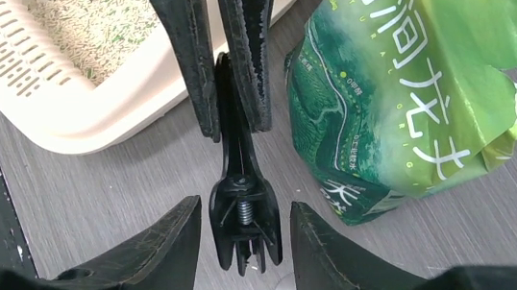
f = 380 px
> A hand reaching in from which edge of the photo is more likely to knock the green litter bag at [406, 108], left or right?
(1) left
(2) right
(2)
> If a spotlight crossed the photo starting at the left edge, would it light the green litter bag at [406, 108] after or before lighting the centre?
(1) before
(2) after
(2)
